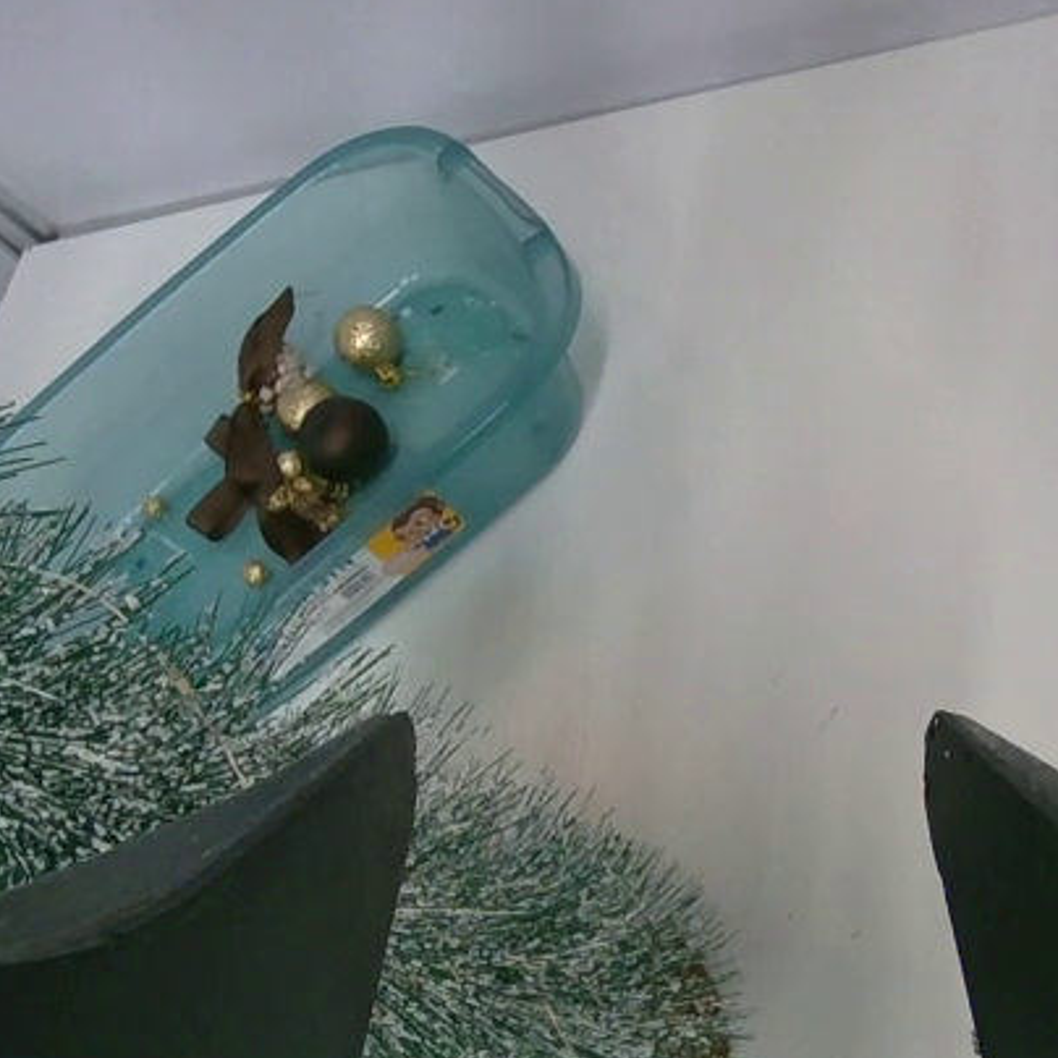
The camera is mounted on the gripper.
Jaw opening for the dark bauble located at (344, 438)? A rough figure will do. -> From the image, the width of the dark bauble located at (344, 438) is estimated at 0.05 metres.
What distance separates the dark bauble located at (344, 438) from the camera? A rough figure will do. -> The dark bauble located at (344, 438) sits 0.54 metres from the camera.
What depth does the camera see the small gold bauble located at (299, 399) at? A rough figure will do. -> Measured from the camera, the small gold bauble located at (299, 399) is 0.57 metres away.
